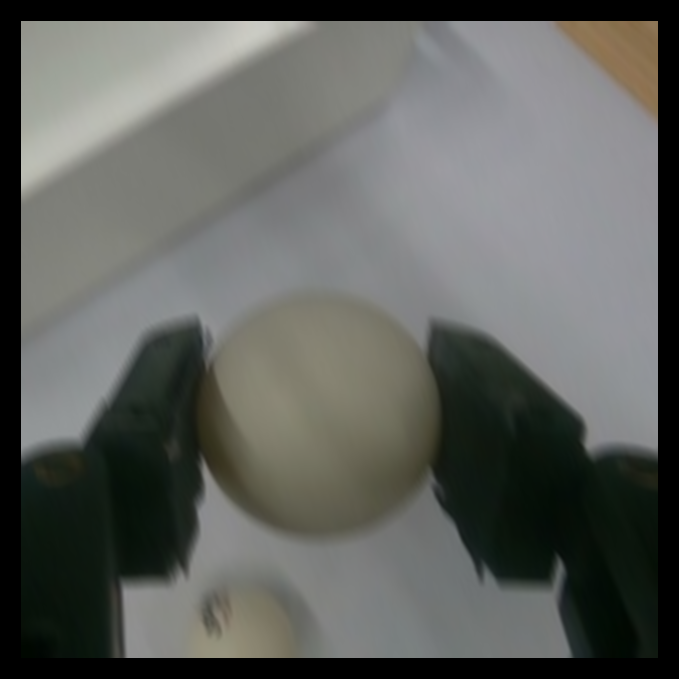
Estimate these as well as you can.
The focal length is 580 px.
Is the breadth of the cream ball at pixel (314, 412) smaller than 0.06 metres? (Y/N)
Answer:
Y
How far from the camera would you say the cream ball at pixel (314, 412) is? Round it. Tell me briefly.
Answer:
That's 0.09 metres.
